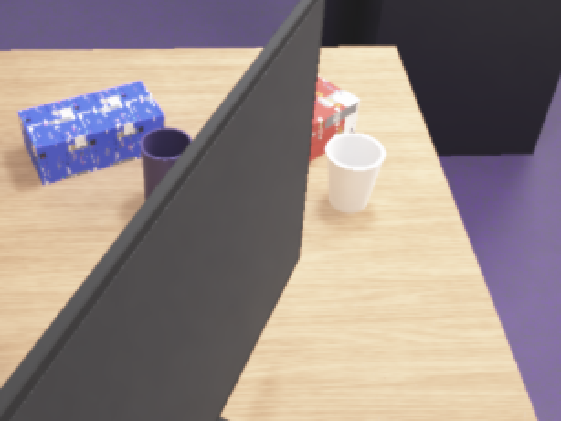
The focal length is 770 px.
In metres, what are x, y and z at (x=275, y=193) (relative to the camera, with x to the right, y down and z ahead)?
(-0.005, -0.014, 0.623)

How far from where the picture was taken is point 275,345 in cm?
86.7

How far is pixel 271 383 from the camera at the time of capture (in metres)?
0.829

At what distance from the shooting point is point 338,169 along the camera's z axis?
0.981m

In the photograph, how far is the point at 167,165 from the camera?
37.69 inches

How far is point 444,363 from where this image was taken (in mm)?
862

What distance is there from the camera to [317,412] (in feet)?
2.643

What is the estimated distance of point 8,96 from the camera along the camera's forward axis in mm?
1196

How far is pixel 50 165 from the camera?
1.028 m

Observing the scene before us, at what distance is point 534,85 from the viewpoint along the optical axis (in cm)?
240.7
